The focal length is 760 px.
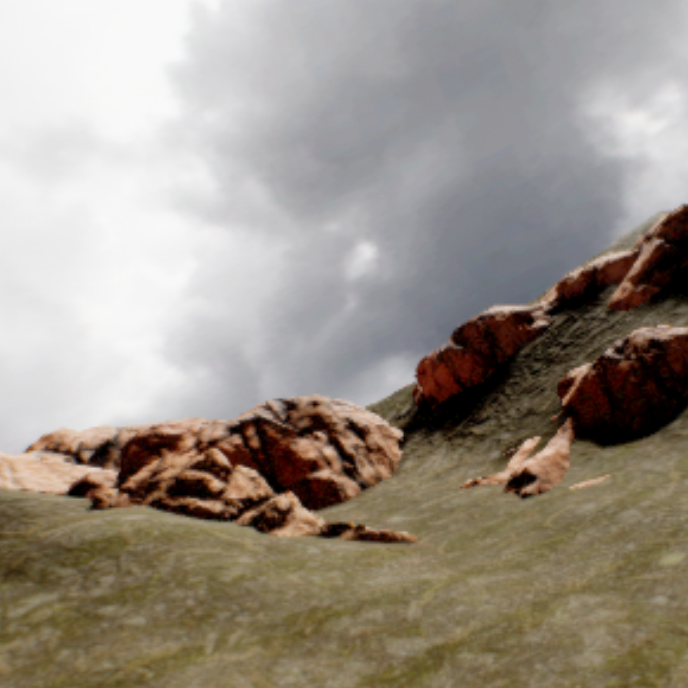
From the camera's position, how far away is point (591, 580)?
598 inches

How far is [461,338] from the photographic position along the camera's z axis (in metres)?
41.2

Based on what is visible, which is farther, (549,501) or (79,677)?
(549,501)

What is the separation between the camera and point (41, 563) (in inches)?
827

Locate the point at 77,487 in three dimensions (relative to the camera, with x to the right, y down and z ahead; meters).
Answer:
(-11.47, 6.61, 36.23)

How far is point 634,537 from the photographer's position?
54.9 ft

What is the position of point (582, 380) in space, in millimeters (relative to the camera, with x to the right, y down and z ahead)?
(9388, 1512, 28459)

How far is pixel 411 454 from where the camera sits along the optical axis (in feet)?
118

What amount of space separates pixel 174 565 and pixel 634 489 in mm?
12448

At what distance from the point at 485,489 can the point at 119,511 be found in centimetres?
1198

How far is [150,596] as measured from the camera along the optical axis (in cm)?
1812

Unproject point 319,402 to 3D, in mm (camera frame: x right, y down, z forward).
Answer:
(-912, 2924, 36713)

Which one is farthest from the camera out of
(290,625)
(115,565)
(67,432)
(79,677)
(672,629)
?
(67,432)

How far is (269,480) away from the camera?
32.8 m

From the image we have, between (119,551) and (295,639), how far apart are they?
7451mm

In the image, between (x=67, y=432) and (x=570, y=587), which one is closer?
(x=570, y=587)

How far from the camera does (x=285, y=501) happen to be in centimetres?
2425

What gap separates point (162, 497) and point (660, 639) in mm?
18807

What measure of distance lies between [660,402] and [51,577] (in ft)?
62.7

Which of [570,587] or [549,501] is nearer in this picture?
[570,587]

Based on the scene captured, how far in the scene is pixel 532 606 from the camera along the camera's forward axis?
1469 cm

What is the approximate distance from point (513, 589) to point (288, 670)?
195 inches

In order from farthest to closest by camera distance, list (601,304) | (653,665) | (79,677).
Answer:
(601,304) → (79,677) → (653,665)
